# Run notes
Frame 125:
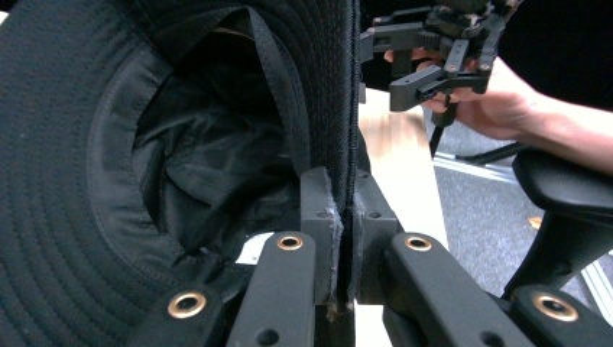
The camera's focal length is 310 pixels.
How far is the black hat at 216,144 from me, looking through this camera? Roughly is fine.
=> around 27 centimetres
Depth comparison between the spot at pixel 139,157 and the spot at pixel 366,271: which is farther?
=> the spot at pixel 139,157
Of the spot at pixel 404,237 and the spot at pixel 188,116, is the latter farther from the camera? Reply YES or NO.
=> YES
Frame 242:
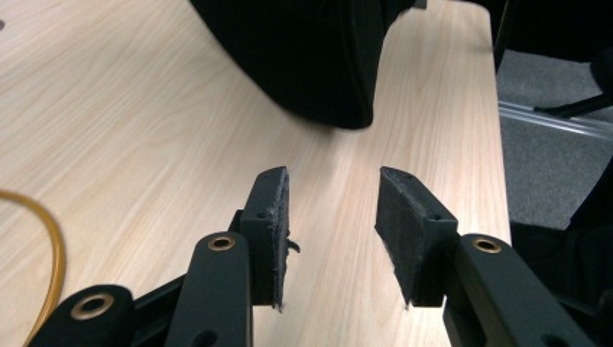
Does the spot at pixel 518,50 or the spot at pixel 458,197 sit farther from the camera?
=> the spot at pixel 518,50
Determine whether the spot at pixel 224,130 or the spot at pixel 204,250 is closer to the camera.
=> the spot at pixel 204,250
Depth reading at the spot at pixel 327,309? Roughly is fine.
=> around 16 centimetres
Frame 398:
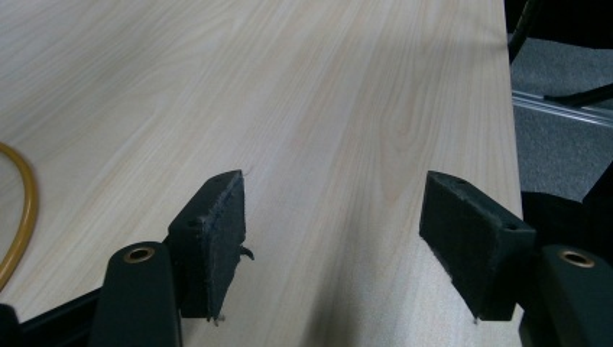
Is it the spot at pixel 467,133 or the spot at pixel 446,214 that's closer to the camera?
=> the spot at pixel 446,214
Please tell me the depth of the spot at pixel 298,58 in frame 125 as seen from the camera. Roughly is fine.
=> around 17 centimetres
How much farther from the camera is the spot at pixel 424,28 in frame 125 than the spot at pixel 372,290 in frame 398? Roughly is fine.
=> 13 centimetres
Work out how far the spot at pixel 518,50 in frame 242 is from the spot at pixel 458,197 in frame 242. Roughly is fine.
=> around 136 centimetres
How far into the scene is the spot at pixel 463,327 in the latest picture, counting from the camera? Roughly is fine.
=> around 13 centimetres
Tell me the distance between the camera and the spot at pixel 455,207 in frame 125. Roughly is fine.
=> around 118 centimetres
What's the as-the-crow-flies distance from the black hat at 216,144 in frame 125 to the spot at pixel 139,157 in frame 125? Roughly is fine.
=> around 6 centimetres
